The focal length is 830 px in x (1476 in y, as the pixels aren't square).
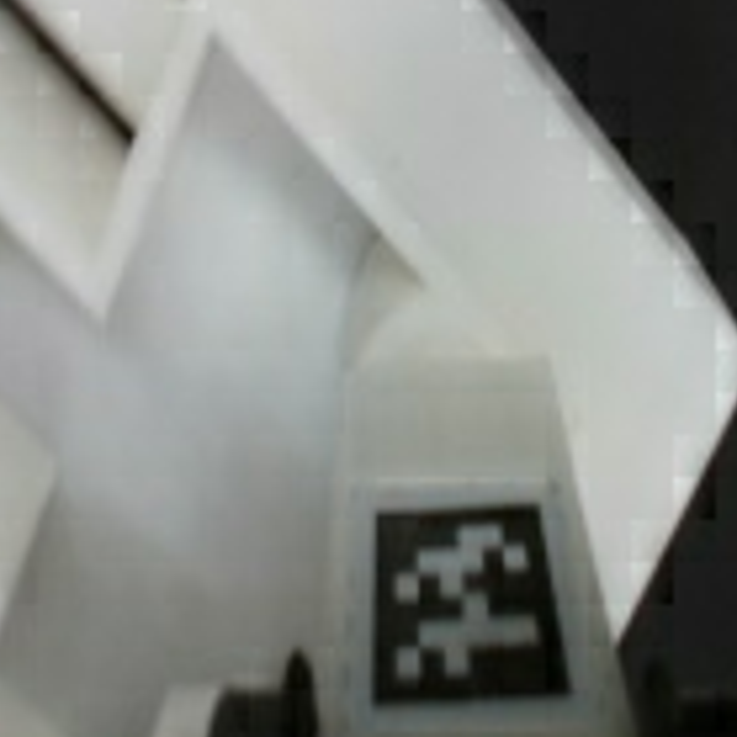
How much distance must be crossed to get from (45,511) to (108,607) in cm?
1.6

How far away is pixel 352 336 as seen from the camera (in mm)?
148

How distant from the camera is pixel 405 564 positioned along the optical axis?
0.300 feet

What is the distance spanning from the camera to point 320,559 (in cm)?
17.3

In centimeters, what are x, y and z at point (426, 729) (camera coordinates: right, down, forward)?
(0.5, 1.9, 7.9)

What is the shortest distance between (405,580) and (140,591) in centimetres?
9.9

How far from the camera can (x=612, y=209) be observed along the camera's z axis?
0.13 meters

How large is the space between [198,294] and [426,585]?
0.273 feet

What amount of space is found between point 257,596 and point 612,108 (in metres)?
0.09

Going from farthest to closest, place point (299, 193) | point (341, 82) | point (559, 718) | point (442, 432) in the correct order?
point (299, 193) → point (341, 82) → point (442, 432) → point (559, 718)

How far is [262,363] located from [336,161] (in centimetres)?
4.3

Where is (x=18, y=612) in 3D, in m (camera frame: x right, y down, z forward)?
(-0.070, 0.027, 0.176)

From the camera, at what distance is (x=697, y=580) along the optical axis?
0.576 ft

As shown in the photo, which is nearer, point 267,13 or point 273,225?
point 267,13

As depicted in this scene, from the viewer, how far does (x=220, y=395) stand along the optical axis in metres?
0.17

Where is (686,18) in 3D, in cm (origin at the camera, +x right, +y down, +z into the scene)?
(5.9, -3.6, 14.9)

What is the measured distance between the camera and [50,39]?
0.503 ft

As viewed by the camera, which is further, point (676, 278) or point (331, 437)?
point (331, 437)

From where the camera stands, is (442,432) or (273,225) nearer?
(442,432)

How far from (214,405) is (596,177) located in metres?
0.08

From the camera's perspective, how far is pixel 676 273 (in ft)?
0.43

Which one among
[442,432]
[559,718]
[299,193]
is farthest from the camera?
[299,193]

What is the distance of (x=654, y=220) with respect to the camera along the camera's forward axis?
0.430 ft
